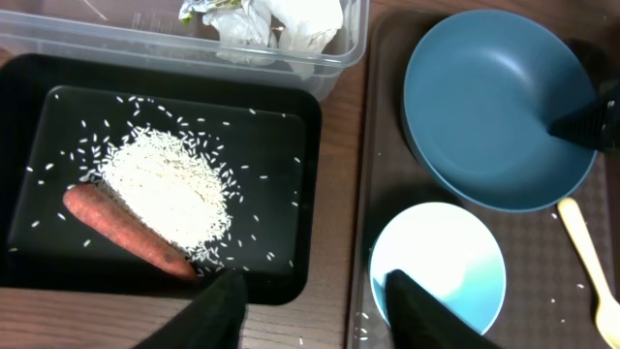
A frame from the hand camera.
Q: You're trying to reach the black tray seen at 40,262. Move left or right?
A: left
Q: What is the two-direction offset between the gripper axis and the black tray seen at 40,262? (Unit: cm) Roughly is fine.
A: left: 23 and down: 11
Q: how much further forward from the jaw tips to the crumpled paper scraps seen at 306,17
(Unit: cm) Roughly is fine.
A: 25
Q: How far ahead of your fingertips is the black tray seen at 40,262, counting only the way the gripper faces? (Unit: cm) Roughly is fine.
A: 14
